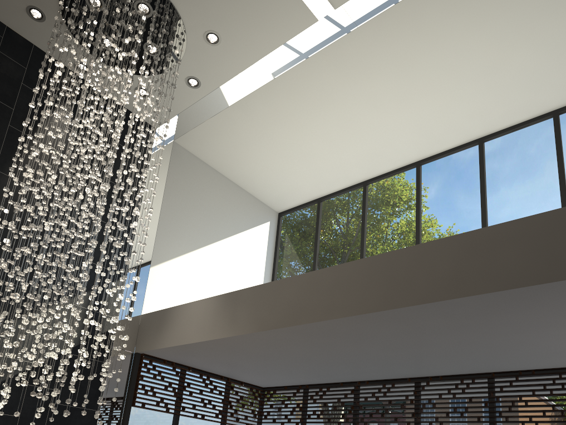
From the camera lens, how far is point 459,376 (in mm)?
5262

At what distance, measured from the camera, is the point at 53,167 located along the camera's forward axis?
5187mm

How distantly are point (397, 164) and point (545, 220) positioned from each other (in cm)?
415

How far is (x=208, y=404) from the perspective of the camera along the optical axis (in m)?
6.16

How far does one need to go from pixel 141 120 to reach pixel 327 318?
2.59 meters

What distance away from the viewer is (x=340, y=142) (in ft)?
23.0

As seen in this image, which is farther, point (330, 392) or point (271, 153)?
point (271, 153)

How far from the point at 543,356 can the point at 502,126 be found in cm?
320

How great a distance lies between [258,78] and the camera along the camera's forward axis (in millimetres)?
6175

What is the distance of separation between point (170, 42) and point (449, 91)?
3170 millimetres

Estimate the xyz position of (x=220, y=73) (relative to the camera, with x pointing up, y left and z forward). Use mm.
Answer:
(1578, 731, 6165)

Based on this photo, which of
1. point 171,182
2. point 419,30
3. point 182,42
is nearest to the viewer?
point 419,30

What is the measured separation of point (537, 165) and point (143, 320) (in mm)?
5114

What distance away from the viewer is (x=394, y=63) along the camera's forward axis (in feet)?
19.1

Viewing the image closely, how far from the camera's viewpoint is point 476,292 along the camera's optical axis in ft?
10.7

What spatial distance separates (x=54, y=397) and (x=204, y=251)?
296 cm

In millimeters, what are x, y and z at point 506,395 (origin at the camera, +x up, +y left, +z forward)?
(-1923, -2414, 4866)

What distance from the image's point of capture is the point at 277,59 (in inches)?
233

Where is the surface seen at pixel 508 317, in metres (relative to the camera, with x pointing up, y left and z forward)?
(-0.77, -1.70, 3.54)

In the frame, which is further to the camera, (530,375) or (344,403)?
(344,403)

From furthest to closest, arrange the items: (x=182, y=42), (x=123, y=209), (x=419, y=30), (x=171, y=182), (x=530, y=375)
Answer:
(x=171, y=182), (x=182, y=42), (x=419, y=30), (x=530, y=375), (x=123, y=209)

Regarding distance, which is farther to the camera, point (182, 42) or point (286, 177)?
point (286, 177)

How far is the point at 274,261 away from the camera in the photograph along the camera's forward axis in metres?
8.25
